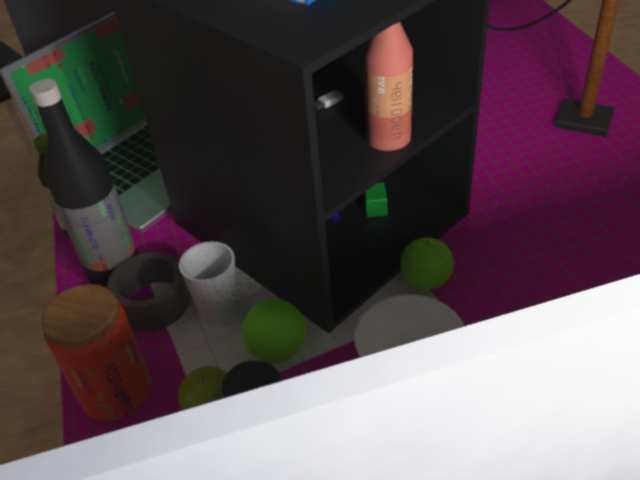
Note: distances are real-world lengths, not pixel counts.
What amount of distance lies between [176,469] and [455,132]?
0.705 metres

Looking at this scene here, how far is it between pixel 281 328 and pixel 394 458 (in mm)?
432

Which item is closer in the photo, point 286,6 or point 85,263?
point 286,6

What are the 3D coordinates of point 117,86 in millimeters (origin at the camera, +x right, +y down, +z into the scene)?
(-340, -258, 1183)

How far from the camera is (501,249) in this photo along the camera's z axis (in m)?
0.977

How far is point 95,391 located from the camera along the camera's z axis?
775mm

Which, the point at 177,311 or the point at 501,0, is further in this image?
the point at 501,0

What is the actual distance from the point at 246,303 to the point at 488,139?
19.84 inches

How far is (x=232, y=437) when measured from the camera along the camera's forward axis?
332mm

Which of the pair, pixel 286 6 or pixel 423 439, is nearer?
pixel 423 439

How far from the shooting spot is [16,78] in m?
1.049

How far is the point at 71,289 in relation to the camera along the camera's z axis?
0.770 m

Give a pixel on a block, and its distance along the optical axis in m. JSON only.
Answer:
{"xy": [376, 200], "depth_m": 1.004}

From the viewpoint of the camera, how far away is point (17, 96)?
3.472ft

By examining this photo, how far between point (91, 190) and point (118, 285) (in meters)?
0.136

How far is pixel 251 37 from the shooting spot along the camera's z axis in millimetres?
675

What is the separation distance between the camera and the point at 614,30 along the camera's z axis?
282.4 cm

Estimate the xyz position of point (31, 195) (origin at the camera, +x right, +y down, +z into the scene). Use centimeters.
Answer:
(-94.8, -14.6, 231.8)
